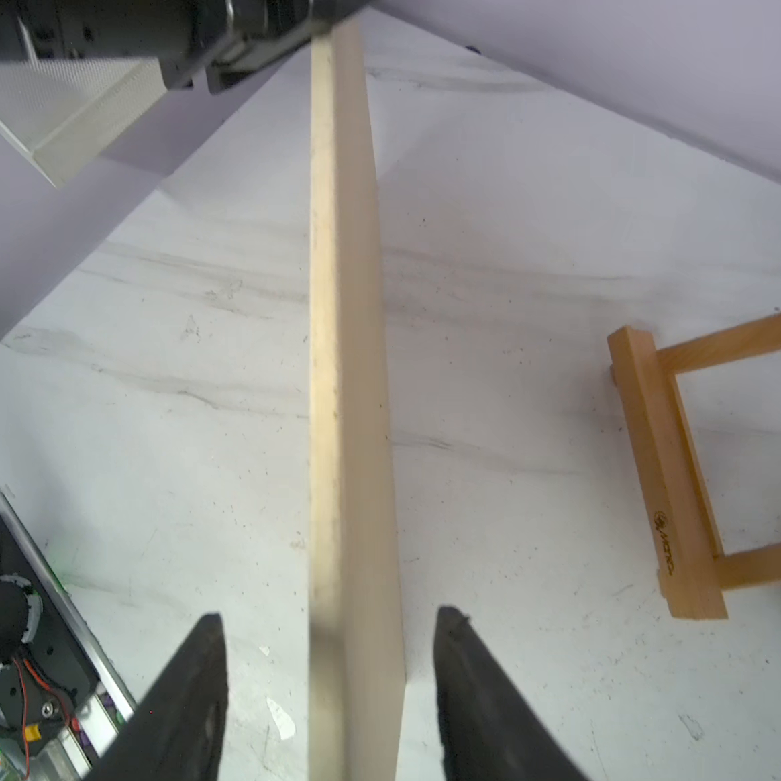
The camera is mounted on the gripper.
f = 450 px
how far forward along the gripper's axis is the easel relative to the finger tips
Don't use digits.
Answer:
One hundred forty-nine millimetres.
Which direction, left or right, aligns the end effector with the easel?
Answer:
Right.
